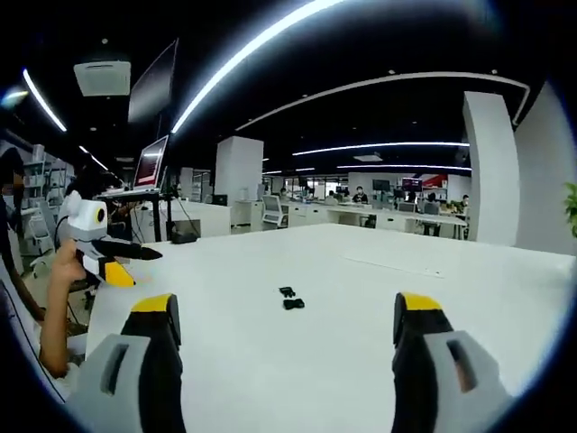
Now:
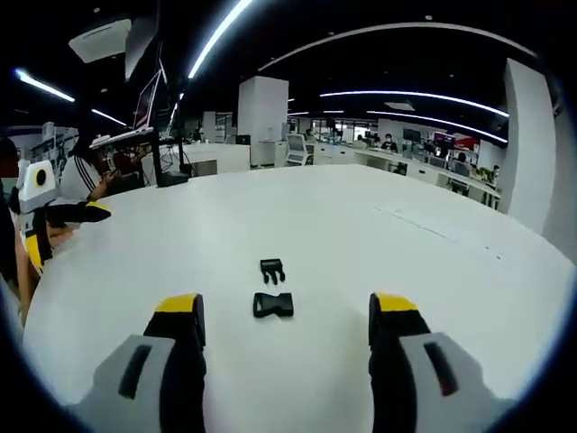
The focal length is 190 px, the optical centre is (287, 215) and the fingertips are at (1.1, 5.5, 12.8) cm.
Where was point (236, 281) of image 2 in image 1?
[261, 309]
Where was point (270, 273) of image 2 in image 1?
[287, 297]
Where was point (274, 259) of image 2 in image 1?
[287, 287]
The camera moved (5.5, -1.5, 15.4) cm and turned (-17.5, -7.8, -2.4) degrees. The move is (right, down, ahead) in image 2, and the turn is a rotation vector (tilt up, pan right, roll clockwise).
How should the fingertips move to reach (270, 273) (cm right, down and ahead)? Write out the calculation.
In image 1: (287, 297)
Lens distortion: small
With the camera's turn undone = (287, 297) rotated by (17.5, 7.8, 2.4) degrees = (310, 235)
Shift in x = 310 - 270 = 40 px
Pixels from centre = 310 - 287 = 23 px
Depth = (focal length · move right - pixels from centre · move ahead) / shift = (190 · 5.5 - 23 · 15.4) / 40 = (1045 - 354.2) / 40 = 690.8 / 40 = 17.3 cm
Right of the camera ≈ -1.6 cm
Down from the camera ≈ 5.5 cm
Offset = (right, down, depth) - fingertips = (-1.6, 5.5, 17.3) - (1.1, 5.5, 12.8) = (-2.7, 0.0, 4.5) cm
Is that point where the fingertips would close? no
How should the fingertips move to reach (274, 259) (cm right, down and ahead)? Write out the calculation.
In image 1: (287, 287)
Lens distortion: small
With the camera's turn undone = (287, 287) rotated by (17.5, 7.8, 2.4) degrees = (311, 227)
Shift in x = 311 - 274 = 37 px
Pixels from centre = 311 - 287 = 24 px
Depth = (focal length · move right - pixels from centre · move ahead) / shift = (190 · 5.5 - 24 · 15.4) / 37 = (1045 - 369.6) / 37 = 675.4 / 37 = 18.3 cm
Right of the camera = (x - centre x) · depth / focal length = (274 - 287) · 18.3 / 190 = -1.3 cm
Down from the camera = (y - centre y) · depth / focal length = (259 - 215) · 18.3 / 190 = 4.2 cm
Offset = (right, down, depth) - fingertips = (-1.3, 4.2, 18.3) - (1.1, 5.5, 12.8) = (-2.4, -1.3, 5.5) cm
Is that point where the fingertips would close? no
